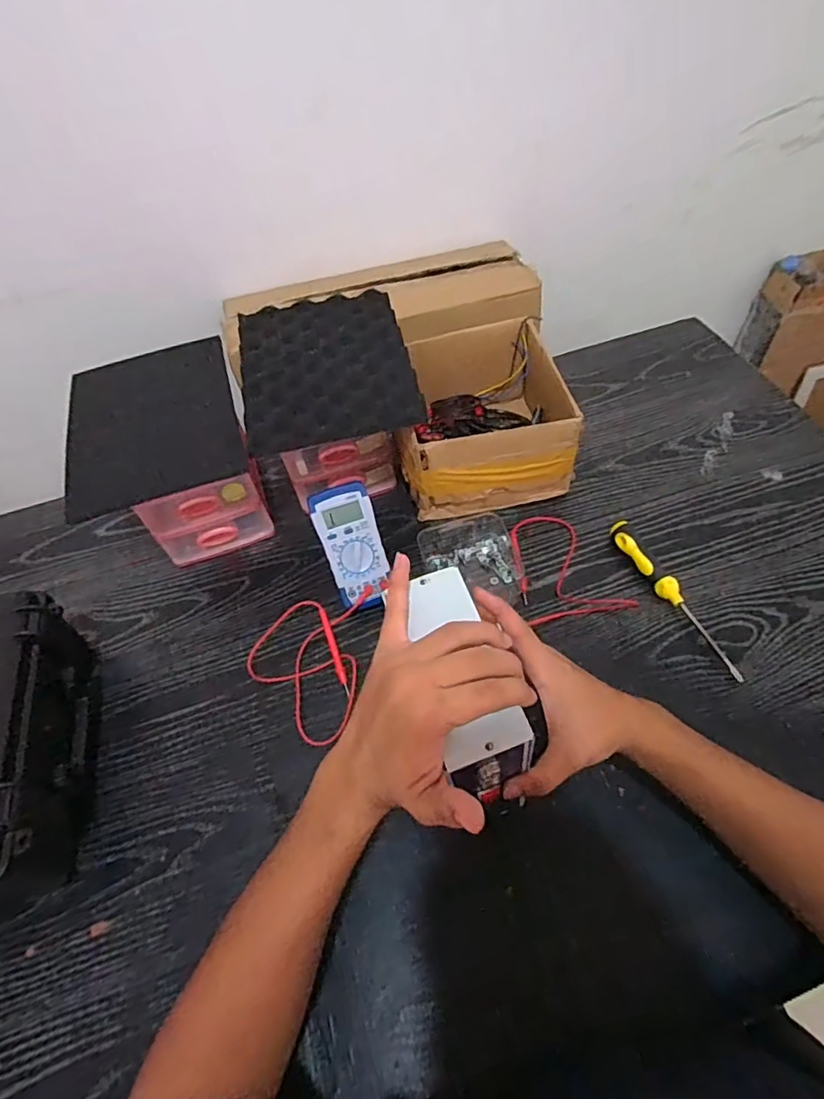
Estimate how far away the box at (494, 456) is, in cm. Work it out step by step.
Edges: (492, 323), (492, 511)
True size parallel to the image plane ≈ 24.7 cm
Size in pixels = 511 − 323 = 188 px
Focal length ≈ 550 px
Depth = focal length × true size ÷ size in pixels = 550 × 24.7 ÷ 188 = 72.3 cm
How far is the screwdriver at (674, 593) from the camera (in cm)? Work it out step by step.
Edges: (611, 525), (745, 680)
True size parallel to the image plane ≈ 23.0 cm
Size in pixels = √((745 − 611)² + (680 − 525)²) = 205 px
Depth = focal length × true size ÷ size in pixels = 550 × 23.0 ÷ 205 = 61.7 cm
